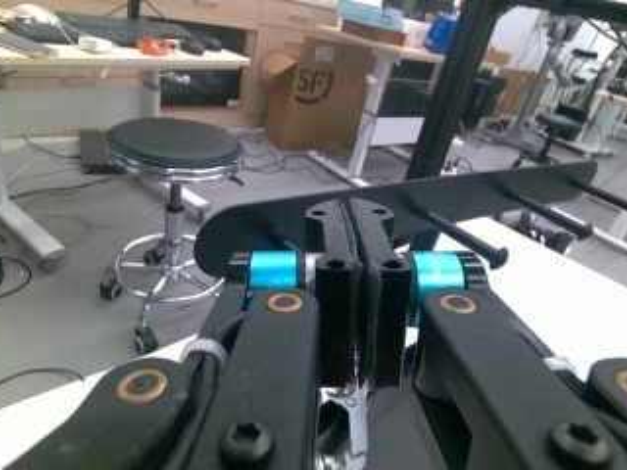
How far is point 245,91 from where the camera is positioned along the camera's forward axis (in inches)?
102.40

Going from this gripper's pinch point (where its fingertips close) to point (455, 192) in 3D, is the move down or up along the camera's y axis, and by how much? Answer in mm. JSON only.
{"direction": "up", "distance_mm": 25}

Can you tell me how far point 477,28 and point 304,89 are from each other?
4.464 feet

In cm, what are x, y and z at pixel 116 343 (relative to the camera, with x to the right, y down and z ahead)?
(-51.0, 28.2, 109.1)

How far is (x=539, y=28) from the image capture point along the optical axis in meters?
3.711

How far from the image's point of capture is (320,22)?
96.93 inches

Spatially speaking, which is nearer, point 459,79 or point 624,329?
point 624,329

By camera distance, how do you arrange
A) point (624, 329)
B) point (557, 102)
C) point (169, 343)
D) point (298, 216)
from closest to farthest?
point (298, 216)
point (624, 329)
point (169, 343)
point (557, 102)

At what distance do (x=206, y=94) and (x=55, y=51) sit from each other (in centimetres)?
157.9

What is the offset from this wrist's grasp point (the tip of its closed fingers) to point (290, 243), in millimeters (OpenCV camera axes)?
(-15, -5, 8)

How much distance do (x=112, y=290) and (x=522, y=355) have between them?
4.280 ft

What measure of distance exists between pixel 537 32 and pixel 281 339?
454.1cm

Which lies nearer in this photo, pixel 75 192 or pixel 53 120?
pixel 53 120

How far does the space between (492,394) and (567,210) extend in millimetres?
3143

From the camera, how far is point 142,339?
108.5 centimetres

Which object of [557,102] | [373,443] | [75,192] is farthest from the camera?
[557,102]

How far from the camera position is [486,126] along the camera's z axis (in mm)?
4123

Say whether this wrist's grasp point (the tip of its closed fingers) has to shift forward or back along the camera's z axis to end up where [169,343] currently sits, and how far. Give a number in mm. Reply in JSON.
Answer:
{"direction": "forward", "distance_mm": 1008}

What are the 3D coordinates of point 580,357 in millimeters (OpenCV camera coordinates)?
(259, 119, 413)

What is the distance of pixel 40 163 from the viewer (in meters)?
1.810

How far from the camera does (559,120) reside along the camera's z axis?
3.294 m

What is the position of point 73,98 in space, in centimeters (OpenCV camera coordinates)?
(-82.0, -46.5, 143.3)

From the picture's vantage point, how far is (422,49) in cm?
205.7

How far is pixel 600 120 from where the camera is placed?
3.994 metres

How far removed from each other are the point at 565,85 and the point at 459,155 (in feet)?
5.231

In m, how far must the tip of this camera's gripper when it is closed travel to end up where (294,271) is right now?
0.027

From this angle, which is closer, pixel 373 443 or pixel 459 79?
pixel 373 443
